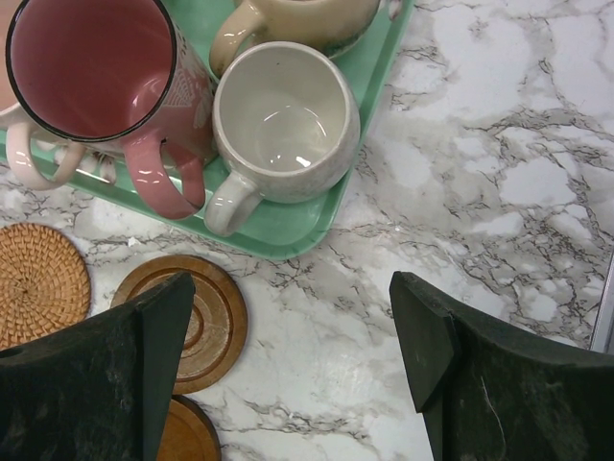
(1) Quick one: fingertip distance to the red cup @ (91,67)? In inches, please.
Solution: 7.5 inches
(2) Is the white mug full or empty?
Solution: Empty
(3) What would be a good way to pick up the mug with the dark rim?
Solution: Grip its handle and lift gently
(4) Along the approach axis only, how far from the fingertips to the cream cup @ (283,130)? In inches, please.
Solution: 6.6 inches
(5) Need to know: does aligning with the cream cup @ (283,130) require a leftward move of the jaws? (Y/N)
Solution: Y
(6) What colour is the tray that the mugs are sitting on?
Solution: Light green
